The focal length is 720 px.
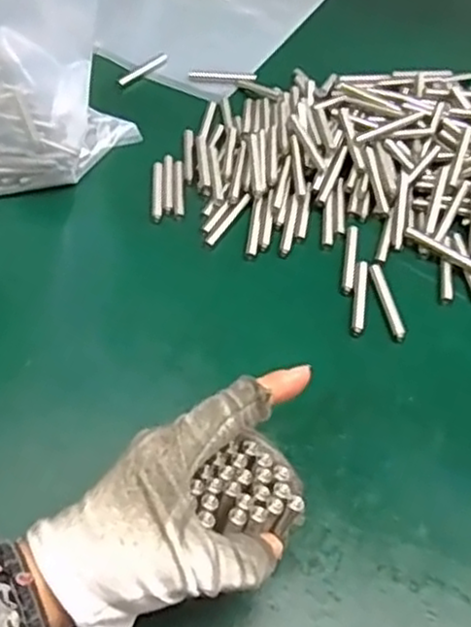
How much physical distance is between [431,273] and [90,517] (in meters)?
0.288

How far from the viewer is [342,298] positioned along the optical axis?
0.474m

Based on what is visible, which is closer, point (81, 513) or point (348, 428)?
point (81, 513)

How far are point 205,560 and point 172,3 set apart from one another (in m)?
0.571

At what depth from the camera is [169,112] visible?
58.9 centimetres

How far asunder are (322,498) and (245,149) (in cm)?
27.6

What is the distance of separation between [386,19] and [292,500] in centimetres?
74.1

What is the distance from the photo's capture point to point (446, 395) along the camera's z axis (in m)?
0.432

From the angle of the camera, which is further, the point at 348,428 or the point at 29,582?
the point at 348,428

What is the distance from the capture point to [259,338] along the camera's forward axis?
1.486 ft

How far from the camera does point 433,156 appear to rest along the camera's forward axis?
0.539 m

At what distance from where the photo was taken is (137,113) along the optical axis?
1.933 feet

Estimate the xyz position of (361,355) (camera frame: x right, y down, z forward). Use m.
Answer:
(0.076, 0.025, 0.447)

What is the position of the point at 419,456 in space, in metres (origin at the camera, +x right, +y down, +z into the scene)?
(0.098, 0.077, 0.406)

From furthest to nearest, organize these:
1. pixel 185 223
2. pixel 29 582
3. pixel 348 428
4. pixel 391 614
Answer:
pixel 185 223, pixel 348 428, pixel 391 614, pixel 29 582

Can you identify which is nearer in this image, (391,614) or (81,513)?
(81,513)

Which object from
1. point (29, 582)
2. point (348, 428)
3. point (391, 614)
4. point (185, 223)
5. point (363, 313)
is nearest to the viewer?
point (29, 582)

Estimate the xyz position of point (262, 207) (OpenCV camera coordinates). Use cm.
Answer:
(1.9, -7.6, 51.7)

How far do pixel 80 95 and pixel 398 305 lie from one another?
272mm

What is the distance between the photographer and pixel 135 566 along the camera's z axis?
300mm

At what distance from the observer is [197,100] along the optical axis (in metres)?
0.601

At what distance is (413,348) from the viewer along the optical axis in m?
0.452

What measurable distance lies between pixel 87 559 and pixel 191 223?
0.266 meters
